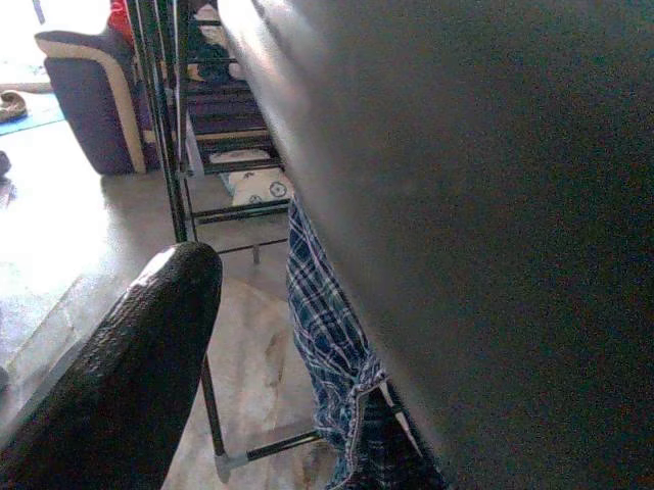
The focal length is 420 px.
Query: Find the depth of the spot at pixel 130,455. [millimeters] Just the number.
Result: 62
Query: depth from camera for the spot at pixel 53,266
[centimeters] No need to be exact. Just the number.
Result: 101
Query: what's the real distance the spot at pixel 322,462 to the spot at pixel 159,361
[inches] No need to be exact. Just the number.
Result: 29
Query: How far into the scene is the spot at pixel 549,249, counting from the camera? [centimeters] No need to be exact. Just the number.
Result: 7
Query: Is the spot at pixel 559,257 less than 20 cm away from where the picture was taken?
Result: yes
